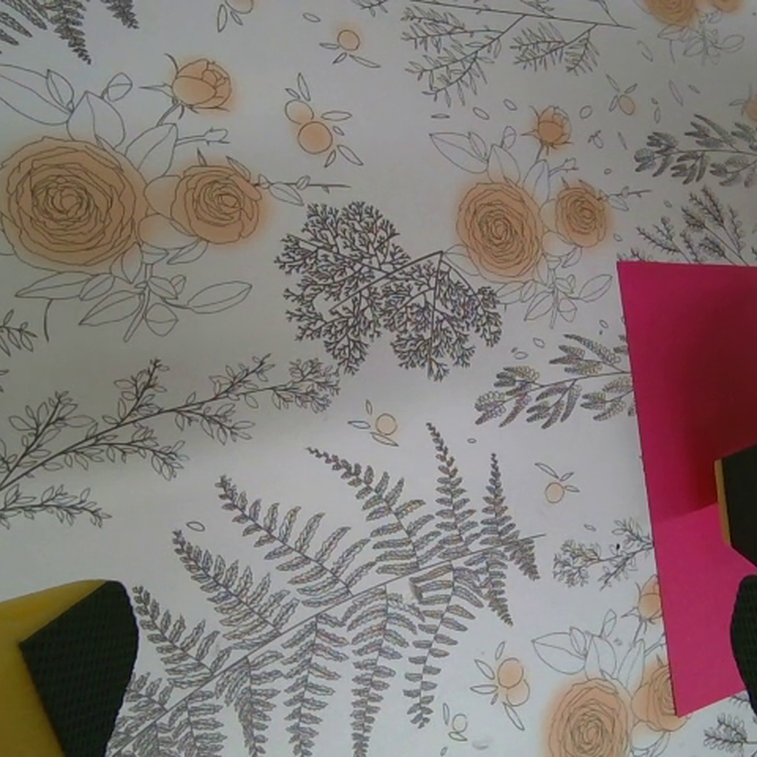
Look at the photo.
the paper at pixel [749, 355] sideways distance from gripper: 15.5 centimetres to the right
tool tip to the paper at pixel [749, 355] along axis: 19.9 centimetres
